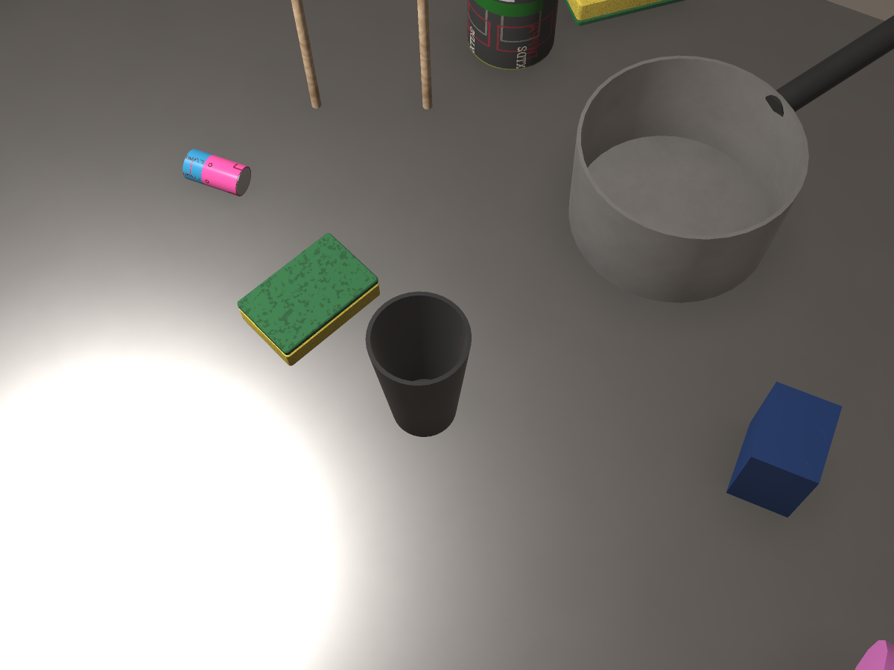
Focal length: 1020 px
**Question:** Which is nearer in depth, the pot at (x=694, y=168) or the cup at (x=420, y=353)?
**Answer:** The cup sits closer.

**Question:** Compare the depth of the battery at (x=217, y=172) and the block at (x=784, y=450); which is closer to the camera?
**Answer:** The block, it seems.

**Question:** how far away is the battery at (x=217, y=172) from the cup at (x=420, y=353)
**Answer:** Just about 24.4 centimetres.

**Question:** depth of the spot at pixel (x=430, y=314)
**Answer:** It's roughly 69.6 centimetres from the lens.

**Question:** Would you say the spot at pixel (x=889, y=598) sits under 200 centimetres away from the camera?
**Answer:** Yes

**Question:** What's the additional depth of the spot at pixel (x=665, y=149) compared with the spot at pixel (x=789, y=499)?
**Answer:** Approximately 17.1 centimetres.

